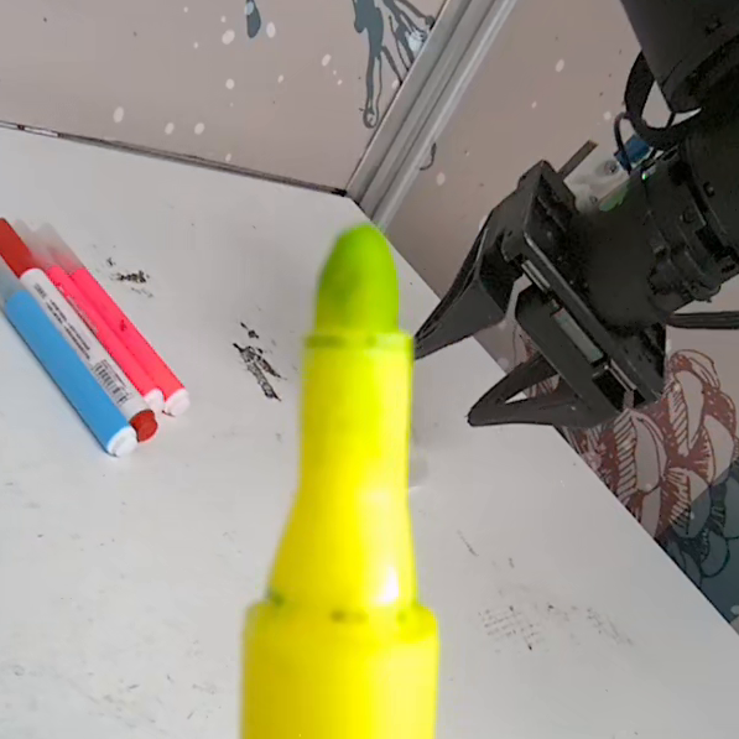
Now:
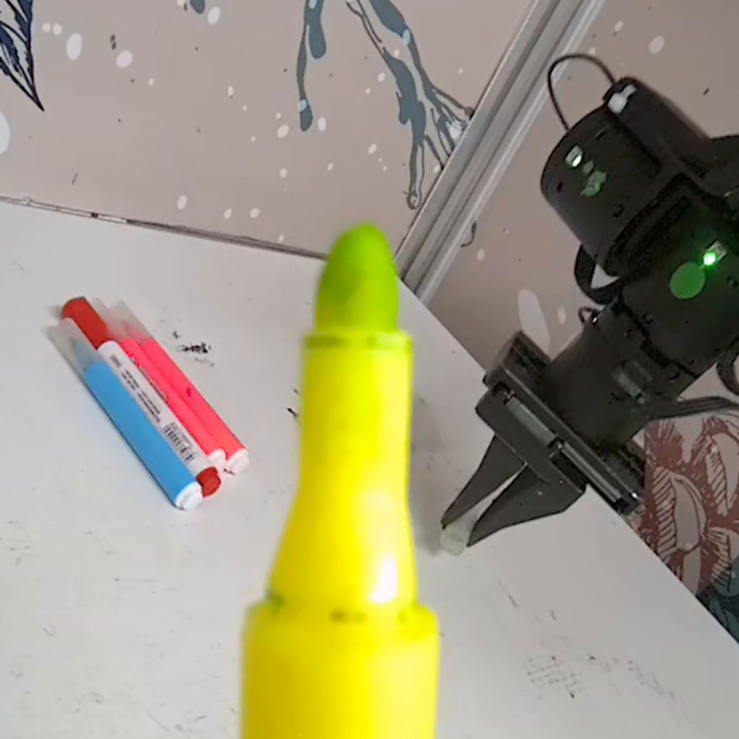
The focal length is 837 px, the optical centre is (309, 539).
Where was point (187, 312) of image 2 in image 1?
[123, 237]
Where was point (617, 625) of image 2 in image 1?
[576, 572]
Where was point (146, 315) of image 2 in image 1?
[76, 239]
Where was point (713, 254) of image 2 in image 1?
moved
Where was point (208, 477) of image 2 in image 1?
[144, 420]
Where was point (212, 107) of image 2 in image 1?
[149, 6]
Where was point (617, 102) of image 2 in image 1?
moved
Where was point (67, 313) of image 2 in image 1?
out of view
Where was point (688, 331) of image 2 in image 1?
moved
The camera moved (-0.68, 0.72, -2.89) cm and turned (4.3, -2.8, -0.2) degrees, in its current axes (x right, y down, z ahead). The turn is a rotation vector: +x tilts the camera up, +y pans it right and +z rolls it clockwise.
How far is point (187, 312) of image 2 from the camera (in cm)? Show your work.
Match in image 1: (123, 237)
Lens distortion: small, but non-square pixels can throw off triangulation
Depth ≈ 57.4 cm
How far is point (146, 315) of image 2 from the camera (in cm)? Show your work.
Match in image 1: (76, 239)
Lens distortion: small, but non-square pixels can throw off triangulation
Depth ≈ 54.5 cm
